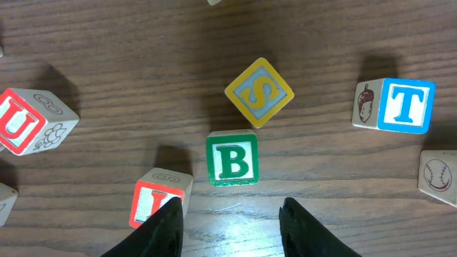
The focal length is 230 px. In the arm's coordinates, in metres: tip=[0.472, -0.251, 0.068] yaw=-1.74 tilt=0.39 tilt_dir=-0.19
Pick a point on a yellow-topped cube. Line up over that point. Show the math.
Yellow-topped cube: pixel (259, 92)
Spot straight below the gripper: (227, 182)
Gap right in the picture ≈ 0.017 m
Gap up in the picture ≈ 0.052 m
Picture right, in the arm's axes = (cos(yaw), sin(yaw)) = (cos(-1.74), sin(-1.74)) = (-0.168, -0.986)
Picture up, in the arm's axes = (-sin(yaw), cos(yaw)) = (0.986, -0.168)
Move = gap right × picture right + gap up × picture up = 0.017 × (-0.168, -0.986) + 0.052 × (0.986, -0.168) = (0.048, -0.025) m
New position = tip + move = (0.472, -0.251) + (0.048, -0.025) = (0.520, -0.276) m
Length of the move = √(0.048² + (-0.025)²) = 0.054 m
Lined up to begin with (within 0.02 m)? 0.054 ≥ 0.02, so no
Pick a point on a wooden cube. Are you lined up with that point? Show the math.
Wooden cube: pixel (38, 121)
Spot straight below the gripper: (227, 182)
Gap right in the picture ≈ -0.112 m
Gap up in the picture ≈ 0.034 m
Picture right, in the arm's axes = (cos(yaw), sin(yaw)) = (cos(-1.74), sin(-1.74)) = (-0.168, -0.986)
Picture up, in the arm's axes = (-sin(yaw), cos(yaw)) = (0.986, -0.168)
Move = gap right × picture right + gap up × picture up = -0.112 × (-0.168, -0.986) + 0.034 × (0.986, -0.168) = (0.052, 0.105) m
New position = tip + move = (0.472, -0.251) + (0.052, 0.105) = (0.524, -0.146) m
Length of the move = √(0.052² + 0.105²) = 0.117 m
Lined up (within 0.02 m)? 0.117 ≥ 0.02, so no
